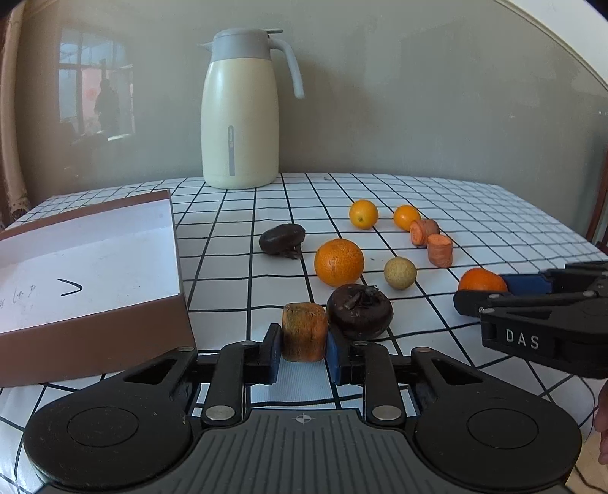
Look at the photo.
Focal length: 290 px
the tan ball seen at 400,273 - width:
3 cm.
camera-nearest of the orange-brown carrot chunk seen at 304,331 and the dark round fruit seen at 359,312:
The orange-brown carrot chunk.
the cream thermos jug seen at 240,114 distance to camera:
38 cm.
